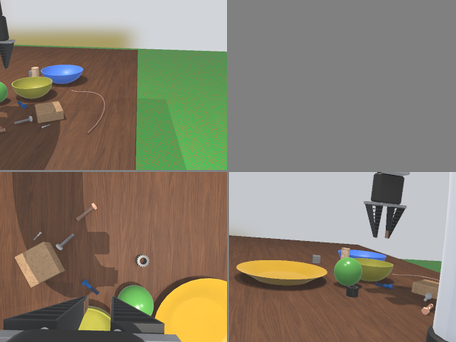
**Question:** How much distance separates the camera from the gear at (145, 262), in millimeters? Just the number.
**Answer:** 238

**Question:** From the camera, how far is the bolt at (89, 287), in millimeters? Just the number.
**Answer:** 241

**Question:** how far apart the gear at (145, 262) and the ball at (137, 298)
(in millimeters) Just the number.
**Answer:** 79

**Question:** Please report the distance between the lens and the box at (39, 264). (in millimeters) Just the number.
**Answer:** 226

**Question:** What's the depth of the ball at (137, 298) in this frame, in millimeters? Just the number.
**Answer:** 190

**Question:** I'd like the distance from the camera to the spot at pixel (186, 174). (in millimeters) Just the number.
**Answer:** 239

